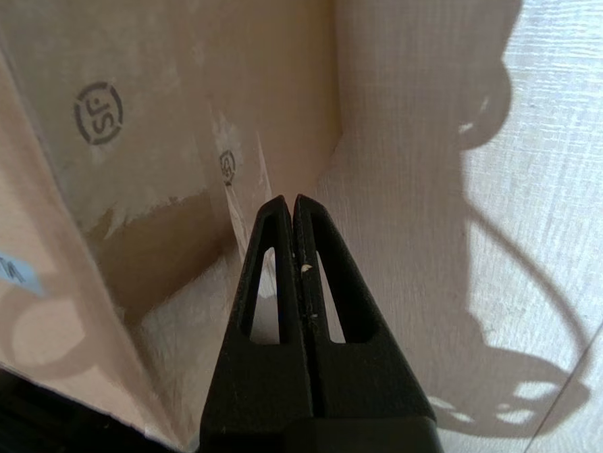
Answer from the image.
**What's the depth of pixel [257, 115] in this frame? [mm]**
Estimated at 145 mm.

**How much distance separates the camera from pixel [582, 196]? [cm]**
Estimated at 23.0 cm.

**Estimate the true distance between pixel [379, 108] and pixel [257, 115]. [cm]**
It comes to 10.4 cm.

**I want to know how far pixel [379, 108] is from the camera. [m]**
Estimated at 0.230 m.

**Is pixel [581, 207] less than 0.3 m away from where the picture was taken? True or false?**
true

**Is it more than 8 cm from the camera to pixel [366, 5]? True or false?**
true

